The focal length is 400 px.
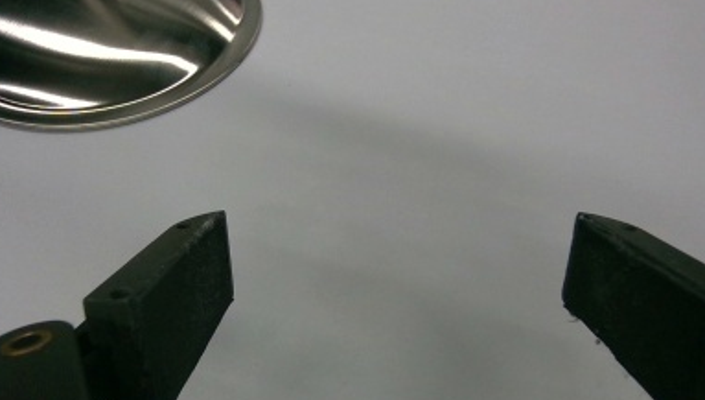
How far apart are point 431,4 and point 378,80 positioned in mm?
67

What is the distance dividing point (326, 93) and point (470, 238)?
0.088 meters

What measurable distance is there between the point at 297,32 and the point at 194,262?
15.8cm

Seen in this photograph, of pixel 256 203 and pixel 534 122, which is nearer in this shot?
pixel 256 203

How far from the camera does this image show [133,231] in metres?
0.138

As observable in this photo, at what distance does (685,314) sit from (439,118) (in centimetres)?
12.7

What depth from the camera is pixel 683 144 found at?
171 mm

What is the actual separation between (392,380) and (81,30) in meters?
0.193

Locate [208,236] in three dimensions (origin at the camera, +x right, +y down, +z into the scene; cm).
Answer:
(-2.6, 0.7, 7.3)

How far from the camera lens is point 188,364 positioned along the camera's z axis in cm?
6.6

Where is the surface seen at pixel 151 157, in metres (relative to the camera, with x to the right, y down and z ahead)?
(-0.077, -0.016, 0.155)

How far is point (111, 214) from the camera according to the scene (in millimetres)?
141

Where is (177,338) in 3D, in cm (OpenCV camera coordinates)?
(-2.7, 2.2, 6.3)

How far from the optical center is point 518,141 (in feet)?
0.551

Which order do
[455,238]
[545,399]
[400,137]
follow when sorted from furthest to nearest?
[400,137]
[455,238]
[545,399]

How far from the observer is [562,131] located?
17.2 centimetres

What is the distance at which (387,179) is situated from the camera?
0.154 meters

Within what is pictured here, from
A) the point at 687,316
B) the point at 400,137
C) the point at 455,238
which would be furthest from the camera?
the point at 400,137

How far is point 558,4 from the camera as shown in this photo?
0.221m

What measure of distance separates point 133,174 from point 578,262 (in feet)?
0.484

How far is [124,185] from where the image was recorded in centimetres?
14.8
